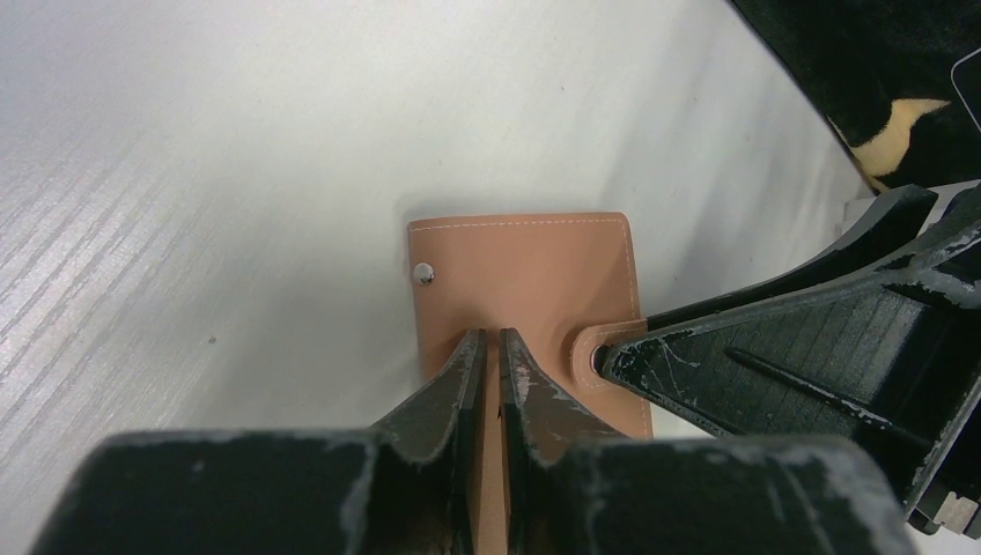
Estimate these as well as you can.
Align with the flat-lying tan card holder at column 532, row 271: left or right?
With respect to the fingers, the flat-lying tan card holder is located on the right.

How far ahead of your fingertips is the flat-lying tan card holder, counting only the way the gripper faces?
Looking down the gripper's axis, the fingertips are behind the flat-lying tan card holder by 2.4 centimetres.

